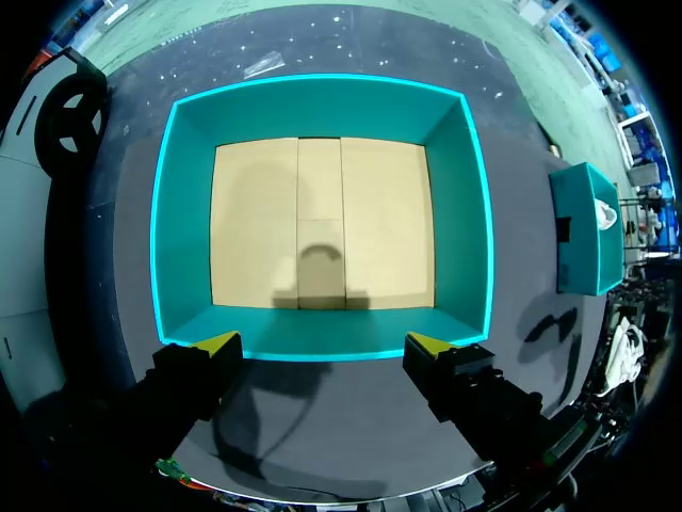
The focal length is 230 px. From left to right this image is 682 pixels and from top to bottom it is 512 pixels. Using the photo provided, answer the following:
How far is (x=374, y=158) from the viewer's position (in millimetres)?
325

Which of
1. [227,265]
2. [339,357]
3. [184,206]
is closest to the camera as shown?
[339,357]

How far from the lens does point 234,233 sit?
0.321 metres

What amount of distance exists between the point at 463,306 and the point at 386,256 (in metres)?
0.134

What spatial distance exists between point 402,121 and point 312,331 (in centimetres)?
30.2

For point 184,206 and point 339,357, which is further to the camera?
point 184,206

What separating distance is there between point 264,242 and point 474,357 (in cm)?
30.4

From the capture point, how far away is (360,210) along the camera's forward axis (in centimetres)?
32.6

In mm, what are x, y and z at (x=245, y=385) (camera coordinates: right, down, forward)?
(-152, 233, 330)

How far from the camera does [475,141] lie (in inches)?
7.73

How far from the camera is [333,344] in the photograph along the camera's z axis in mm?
215

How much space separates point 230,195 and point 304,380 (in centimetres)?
32.2

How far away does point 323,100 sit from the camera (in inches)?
9.15

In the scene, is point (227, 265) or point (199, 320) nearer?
point (199, 320)

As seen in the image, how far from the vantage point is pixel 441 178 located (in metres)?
0.290

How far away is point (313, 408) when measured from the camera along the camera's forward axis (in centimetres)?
33.3

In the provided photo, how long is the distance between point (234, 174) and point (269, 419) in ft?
1.450

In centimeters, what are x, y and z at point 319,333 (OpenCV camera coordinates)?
(-1.4, 8.8, 24.1)

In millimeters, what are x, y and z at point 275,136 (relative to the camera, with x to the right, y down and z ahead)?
(-88, -185, 312)

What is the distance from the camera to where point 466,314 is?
9.40 inches

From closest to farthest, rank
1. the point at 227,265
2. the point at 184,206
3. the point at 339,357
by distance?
the point at 339,357
the point at 184,206
the point at 227,265

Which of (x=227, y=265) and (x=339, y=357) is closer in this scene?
(x=339, y=357)

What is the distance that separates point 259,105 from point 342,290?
28.1 centimetres
